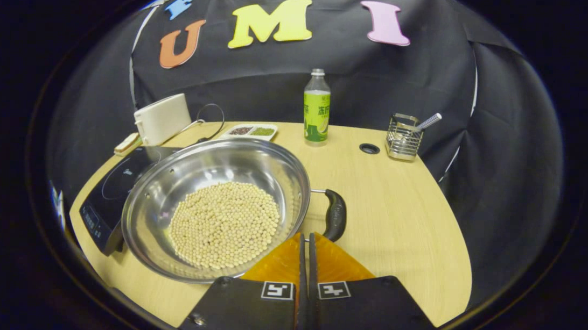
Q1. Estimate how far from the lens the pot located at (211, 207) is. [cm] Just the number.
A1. 23.2

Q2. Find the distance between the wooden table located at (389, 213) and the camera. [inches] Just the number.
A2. 9.1

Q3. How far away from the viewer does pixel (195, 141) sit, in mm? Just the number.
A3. 484

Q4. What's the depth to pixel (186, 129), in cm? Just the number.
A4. 59.6

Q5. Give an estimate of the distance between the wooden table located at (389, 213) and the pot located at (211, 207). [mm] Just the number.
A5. 273

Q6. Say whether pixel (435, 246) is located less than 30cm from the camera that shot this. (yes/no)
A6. Yes

